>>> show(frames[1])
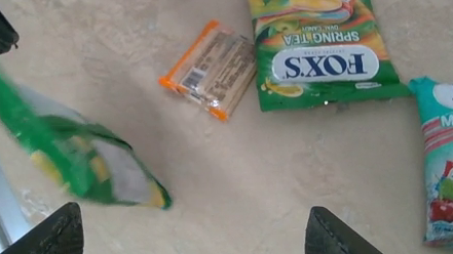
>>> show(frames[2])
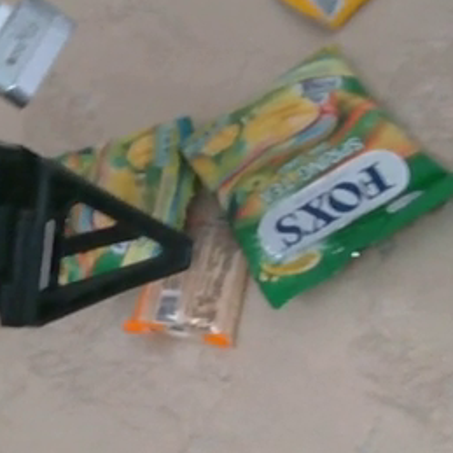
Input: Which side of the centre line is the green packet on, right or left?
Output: Right
